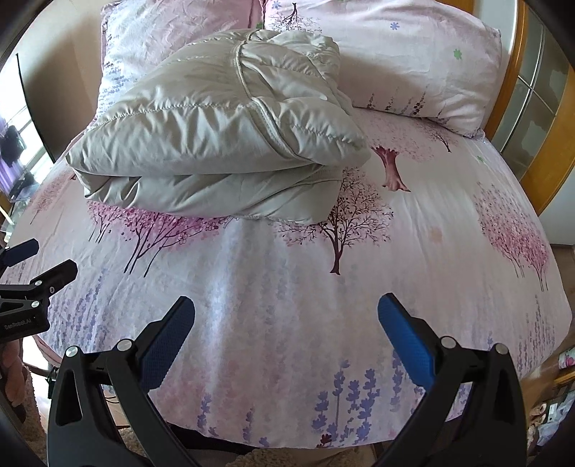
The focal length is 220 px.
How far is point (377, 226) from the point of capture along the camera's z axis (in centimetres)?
19.0

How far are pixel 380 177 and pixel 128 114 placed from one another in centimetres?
25.5

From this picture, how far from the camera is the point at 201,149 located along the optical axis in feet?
0.395

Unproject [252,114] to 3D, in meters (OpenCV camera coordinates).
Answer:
(-0.019, -0.068, 0.112)

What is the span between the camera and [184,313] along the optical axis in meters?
0.097

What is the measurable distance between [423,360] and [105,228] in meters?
0.310

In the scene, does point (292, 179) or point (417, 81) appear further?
point (417, 81)

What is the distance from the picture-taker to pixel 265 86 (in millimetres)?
139

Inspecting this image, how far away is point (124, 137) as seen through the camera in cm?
10.6

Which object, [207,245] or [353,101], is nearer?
[207,245]

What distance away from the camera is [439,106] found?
12.22 inches

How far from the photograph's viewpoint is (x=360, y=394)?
10.5 cm

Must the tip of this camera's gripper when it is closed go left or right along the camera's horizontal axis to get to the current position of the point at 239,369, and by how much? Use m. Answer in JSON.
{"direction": "left", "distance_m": 0.031}

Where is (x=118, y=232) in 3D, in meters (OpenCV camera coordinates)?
(-0.191, -0.001, 0.198)

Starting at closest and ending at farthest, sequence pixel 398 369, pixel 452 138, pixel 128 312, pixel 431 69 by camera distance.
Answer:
pixel 398 369 < pixel 128 312 < pixel 431 69 < pixel 452 138

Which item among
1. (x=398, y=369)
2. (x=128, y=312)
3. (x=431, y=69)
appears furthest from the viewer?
(x=431, y=69)

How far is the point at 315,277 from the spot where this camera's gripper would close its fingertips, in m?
0.037

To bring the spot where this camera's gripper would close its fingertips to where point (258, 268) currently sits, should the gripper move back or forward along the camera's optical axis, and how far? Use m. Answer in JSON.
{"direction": "forward", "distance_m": 0.036}

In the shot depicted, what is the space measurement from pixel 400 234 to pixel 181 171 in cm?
18.8

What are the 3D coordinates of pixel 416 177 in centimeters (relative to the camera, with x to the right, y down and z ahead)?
(16.7, -7.1, 24.3)

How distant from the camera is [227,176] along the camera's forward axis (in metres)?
0.160

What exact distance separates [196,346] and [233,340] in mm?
28

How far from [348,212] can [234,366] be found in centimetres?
16.0

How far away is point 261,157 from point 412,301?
0.149 m

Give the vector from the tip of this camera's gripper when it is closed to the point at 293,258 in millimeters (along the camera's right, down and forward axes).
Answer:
(4, -17, 41)

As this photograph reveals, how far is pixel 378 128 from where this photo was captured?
1.074 feet

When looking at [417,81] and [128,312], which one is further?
[417,81]
